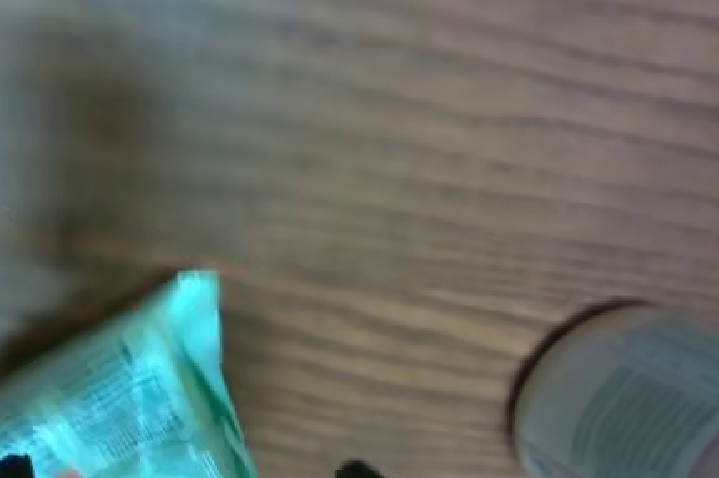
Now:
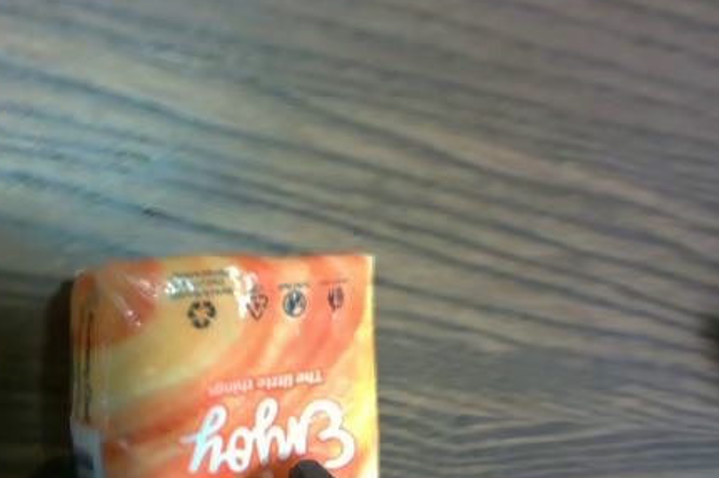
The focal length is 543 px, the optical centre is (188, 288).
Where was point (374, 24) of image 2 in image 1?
out of view
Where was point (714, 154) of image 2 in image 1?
[342, 215]
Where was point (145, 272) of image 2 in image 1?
out of view
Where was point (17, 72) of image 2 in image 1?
out of view
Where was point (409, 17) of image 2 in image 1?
out of view
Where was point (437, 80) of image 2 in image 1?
out of view
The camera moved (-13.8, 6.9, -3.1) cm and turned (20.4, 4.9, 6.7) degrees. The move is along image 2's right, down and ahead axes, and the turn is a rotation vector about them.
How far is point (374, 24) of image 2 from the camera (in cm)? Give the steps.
Match in image 1: out of view, so can't triangulate
Depth by eye ≈ 13.3 cm
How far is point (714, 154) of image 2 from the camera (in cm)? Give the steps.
Match in image 1: (342, 215)
Lens distortion: small
With the camera's turn undone = (342, 215) rotated by (-20.4, -4.9, -6.7) degrees = (296, 395)
Disparity in x = 296 - 714 = -418 px
Pixels from centre = 296 - 188 = 108 px
Depth = (focal length * move right - pixels from centre * move ahead) / disparity = (543 * (-13.8) - 108 * (-3.1)) / (-418) = (-7493.4 - (-334.8)) / (-418) = -7158.6 / (-418) = 17.1 cm
